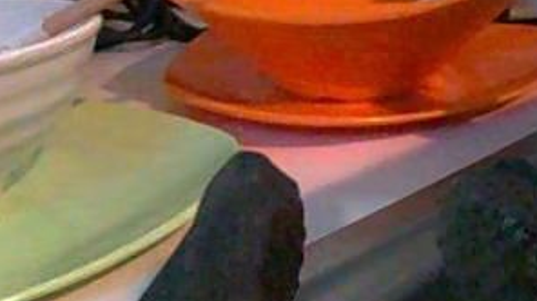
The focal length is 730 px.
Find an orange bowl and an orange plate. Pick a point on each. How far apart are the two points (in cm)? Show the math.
Orange bowl: pixel (376, 58), depth ≈ 32.9 cm
Orange plate: pixel (501, 62), depth ≈ 37.6 cm
Difference across the image ≈ 6.8 cm
Depth difference = 37.6 - 32.9 = 4.7 cm
Straight-line distance = √(difference across the image² + depth difference²) = √(6.8² + 4.7²) = 8.3 cm
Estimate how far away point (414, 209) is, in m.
0.26
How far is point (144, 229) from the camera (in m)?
0.23
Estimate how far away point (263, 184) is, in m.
0.09
